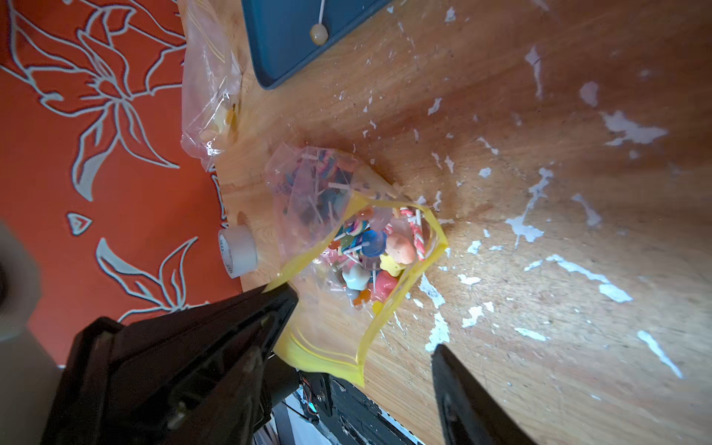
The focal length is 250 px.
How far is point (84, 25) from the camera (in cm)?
49.8
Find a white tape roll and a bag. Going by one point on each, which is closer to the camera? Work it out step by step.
White tape roll: at (238, 249), depth ~ 47.3 cm
Bag: at (211, 70), depth ~ 35.8 cm
Compare the depths: 35.8 < 47.3
Closer: bag
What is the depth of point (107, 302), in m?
0.525
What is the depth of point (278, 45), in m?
0.280
